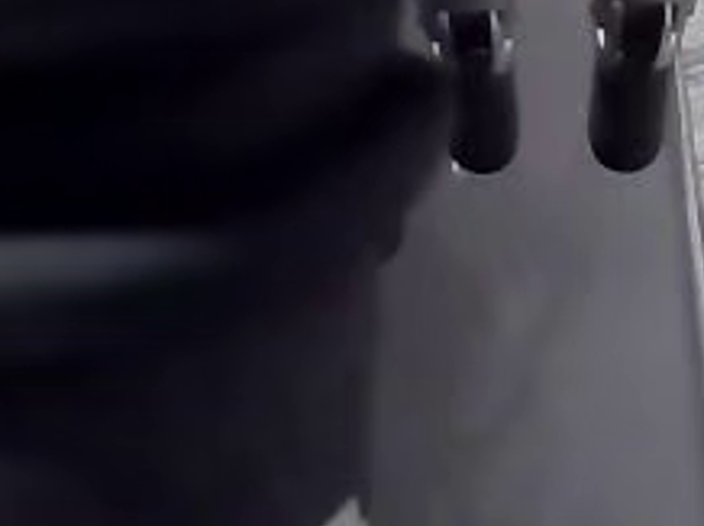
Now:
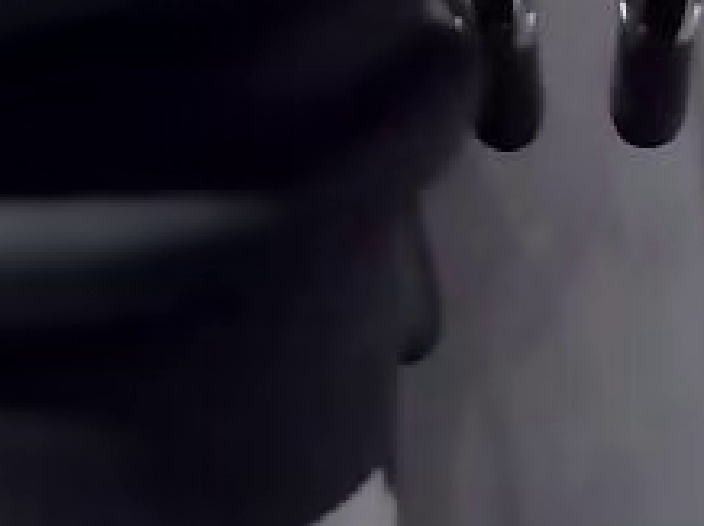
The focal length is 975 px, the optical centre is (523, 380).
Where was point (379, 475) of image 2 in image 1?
on the gripper
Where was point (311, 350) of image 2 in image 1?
on the gripper
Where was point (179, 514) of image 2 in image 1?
on the gripper
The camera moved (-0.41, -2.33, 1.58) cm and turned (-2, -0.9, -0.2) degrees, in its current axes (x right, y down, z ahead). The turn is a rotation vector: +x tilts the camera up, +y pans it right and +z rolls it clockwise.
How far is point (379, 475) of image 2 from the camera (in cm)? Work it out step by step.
Match in image 1: it moves with the camera, so can't triangulate
Depth by eye ~ 7.7 cm
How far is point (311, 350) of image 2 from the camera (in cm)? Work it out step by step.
Match in image 1: it moves with the camera, so can't triangulate
Depth by eye ~ 6.0 cm
